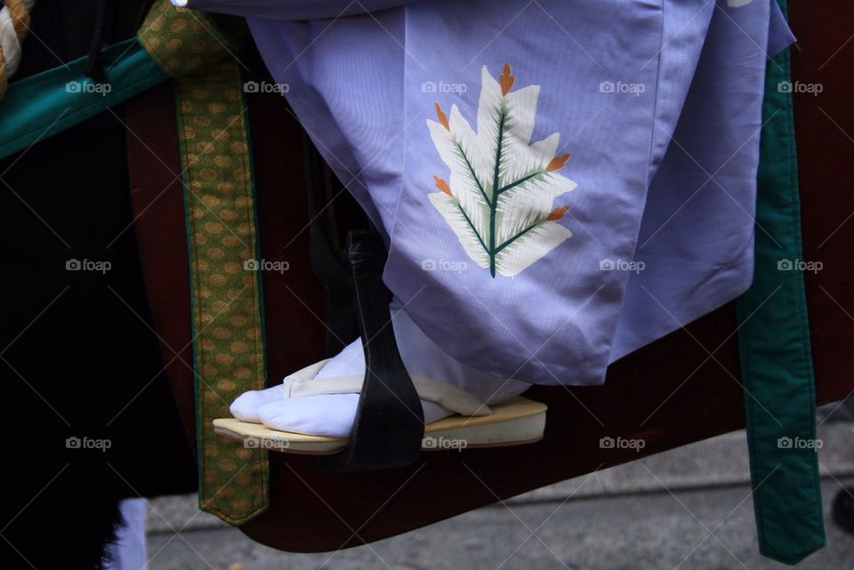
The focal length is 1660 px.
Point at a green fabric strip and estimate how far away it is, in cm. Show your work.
Pixel: (221, 284)
Opposite edges: (214, 70), (232, 522)
Span in pixels = √((232 − 214)² + (522 − 70)²) = 452 px
True span ≈ 35.0 cm
Depth = focal length × true span ÷ span in pixels = 1660 × 35.0 ÷ 452 = 128.5 cm
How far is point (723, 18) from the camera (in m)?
1.224
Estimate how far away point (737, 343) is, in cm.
135.2
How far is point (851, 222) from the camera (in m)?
1.337
